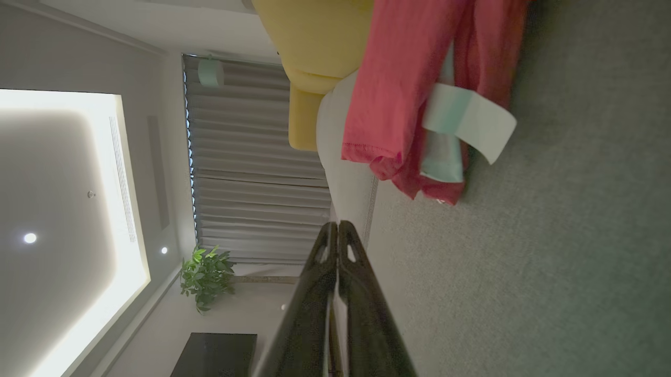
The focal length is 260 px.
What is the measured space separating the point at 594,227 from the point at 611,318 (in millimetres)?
35

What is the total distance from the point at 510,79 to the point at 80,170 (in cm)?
292.1

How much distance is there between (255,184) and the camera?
148.11 inches

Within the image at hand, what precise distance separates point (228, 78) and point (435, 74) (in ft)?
12.414

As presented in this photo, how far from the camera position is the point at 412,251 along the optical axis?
0.245m

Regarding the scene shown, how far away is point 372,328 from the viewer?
6.2 centimetres

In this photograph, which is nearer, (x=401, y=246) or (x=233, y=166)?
(x=401, y=246)

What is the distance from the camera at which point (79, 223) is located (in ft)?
6.787

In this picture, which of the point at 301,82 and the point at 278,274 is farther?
the point at 278,274

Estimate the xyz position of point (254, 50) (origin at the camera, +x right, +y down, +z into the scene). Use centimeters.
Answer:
(-79.4, -154.9, 248.1)

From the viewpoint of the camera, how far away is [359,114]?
21.8cm

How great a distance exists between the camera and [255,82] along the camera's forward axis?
3305mm

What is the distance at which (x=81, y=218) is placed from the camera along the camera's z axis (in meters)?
2.091

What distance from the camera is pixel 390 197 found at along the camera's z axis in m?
0.322

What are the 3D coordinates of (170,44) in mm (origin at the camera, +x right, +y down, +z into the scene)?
(-1749, -1734, 2646)

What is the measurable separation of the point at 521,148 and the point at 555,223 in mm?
44

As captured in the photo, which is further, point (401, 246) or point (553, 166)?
point (401, 246)

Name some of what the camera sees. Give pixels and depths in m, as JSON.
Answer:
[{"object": "garment", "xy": [398, 89], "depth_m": 0.154}]
